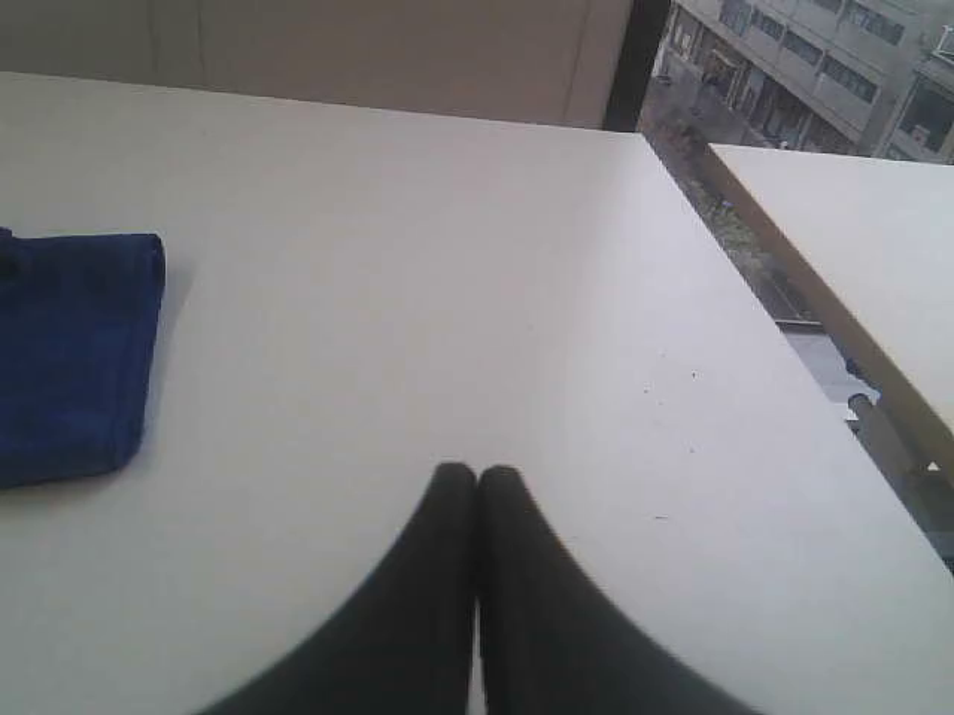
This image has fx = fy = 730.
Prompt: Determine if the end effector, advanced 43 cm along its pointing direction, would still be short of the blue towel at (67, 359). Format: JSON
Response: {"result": false}

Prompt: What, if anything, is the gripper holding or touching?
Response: The gripper does not appear to be holding anything.

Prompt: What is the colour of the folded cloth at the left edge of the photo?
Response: Dark blue

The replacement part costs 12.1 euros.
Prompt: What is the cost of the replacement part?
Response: 12.1 euros

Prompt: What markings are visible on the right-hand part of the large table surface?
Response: A few small dark specks

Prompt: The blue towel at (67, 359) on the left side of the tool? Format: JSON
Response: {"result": true}

